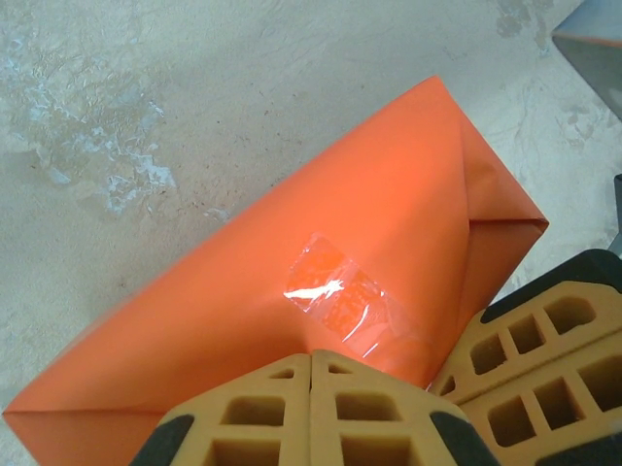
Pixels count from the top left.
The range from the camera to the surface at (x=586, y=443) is 3.0 in.
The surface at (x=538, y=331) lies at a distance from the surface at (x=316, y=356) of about 2.4 in.
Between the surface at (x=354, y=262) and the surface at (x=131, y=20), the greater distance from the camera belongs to the surface at (x=131, y=20).
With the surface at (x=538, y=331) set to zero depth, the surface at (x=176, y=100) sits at 5.8 in.
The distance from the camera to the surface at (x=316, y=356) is 3.4 in.
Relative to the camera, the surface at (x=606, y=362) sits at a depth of 3.3 in.
